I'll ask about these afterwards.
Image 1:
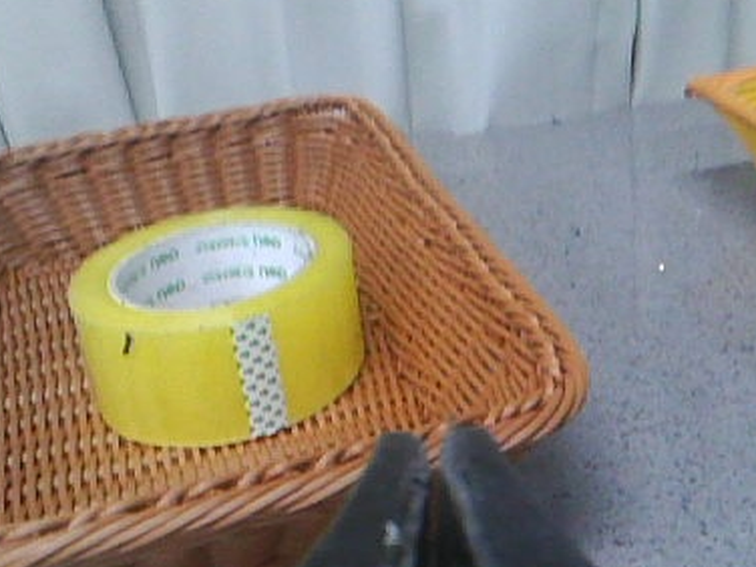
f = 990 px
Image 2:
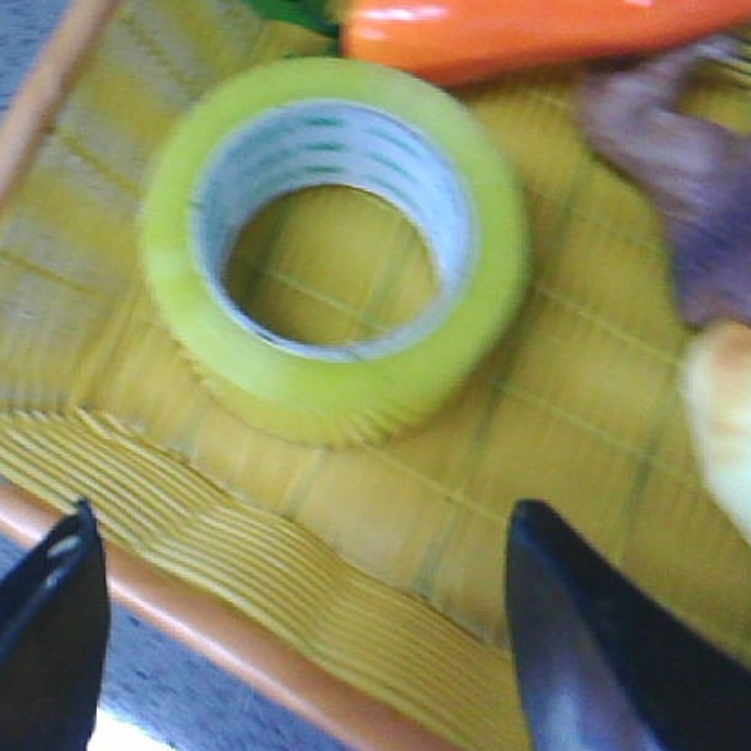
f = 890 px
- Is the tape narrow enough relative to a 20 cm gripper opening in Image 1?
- yes
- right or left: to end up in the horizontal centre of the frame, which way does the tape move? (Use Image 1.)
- right
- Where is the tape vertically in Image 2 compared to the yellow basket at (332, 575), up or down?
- up
